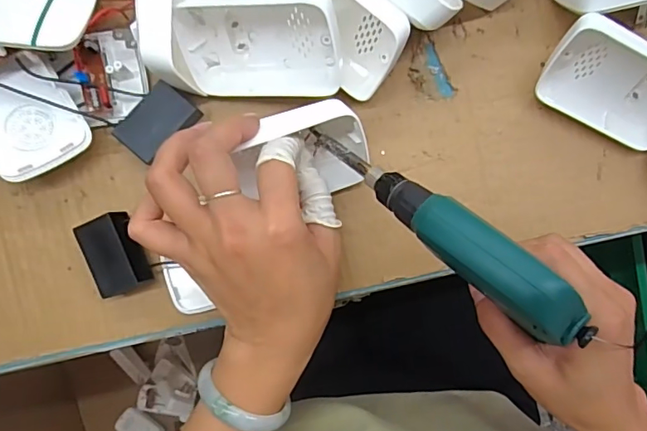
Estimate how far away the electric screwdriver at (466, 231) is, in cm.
25.8
